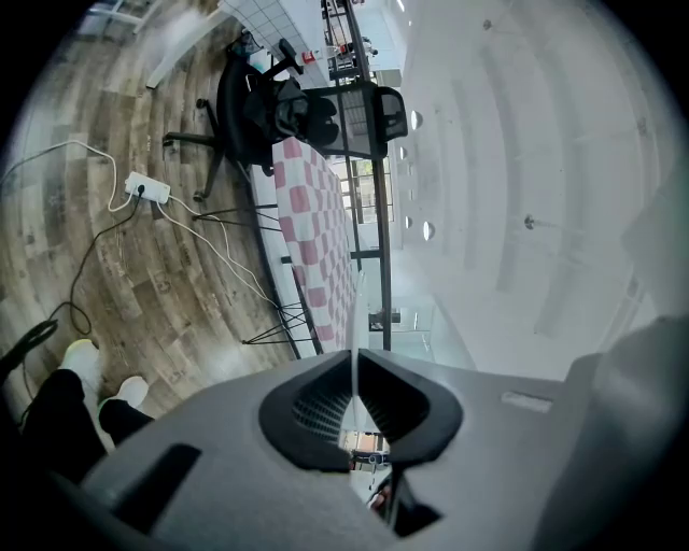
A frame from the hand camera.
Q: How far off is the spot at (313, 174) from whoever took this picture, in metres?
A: That's 0.597 m.
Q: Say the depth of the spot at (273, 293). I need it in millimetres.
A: 1514 mm.
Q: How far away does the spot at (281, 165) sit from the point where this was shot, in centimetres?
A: Roughly 48.5 cm from the viewpoint.
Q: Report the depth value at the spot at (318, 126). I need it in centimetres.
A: Maybe 78.9 cm.
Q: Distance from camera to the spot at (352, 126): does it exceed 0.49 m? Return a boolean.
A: true
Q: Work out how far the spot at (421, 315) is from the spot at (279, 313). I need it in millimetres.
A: ~4305 mm
